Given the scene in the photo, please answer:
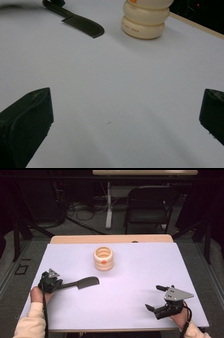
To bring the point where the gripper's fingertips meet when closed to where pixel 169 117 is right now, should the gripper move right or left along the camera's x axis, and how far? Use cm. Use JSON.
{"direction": "right", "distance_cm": 6.4}

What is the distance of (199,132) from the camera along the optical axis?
0.181 m

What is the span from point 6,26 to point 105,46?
22.5 centimetres

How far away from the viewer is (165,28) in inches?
15.53

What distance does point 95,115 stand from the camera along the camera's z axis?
0.187 meters

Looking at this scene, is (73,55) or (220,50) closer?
(73,55)

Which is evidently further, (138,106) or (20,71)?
(20,71)

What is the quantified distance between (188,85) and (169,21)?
10.70 inches

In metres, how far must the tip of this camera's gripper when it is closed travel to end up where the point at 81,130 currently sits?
0.085

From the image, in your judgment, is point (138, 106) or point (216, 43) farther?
point (216, 43)

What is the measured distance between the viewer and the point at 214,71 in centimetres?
27.3

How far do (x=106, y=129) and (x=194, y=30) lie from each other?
375 millimetres

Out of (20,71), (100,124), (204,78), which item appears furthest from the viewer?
(204,78)

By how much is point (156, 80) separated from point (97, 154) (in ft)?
0.477

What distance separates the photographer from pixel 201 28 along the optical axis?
0.470 meters

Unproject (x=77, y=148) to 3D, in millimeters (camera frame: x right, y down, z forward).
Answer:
(-36, 66, 156)

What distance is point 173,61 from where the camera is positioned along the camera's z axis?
0.288m

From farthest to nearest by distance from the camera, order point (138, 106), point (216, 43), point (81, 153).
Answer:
1. point (216, 43)
2. point (138, 106)
3. point (81, 153)

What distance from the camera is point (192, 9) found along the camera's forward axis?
171.0 cm

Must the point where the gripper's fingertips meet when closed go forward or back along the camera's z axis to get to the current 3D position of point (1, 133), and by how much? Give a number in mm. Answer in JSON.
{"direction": "back", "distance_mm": 60}

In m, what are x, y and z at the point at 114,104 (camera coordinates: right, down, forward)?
(0.003, 0.027, 0.202)

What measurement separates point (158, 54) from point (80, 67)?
0.506ft

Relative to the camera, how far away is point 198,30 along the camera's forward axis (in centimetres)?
40.5

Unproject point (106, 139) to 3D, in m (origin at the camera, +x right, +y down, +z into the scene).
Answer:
(-0.006, 0.061, 0.166)

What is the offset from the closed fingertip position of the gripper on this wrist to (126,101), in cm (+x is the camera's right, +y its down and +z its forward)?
(1.0, 1.5, 9.5)

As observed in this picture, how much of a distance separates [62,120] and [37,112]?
0.371 ft

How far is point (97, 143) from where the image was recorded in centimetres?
16.1
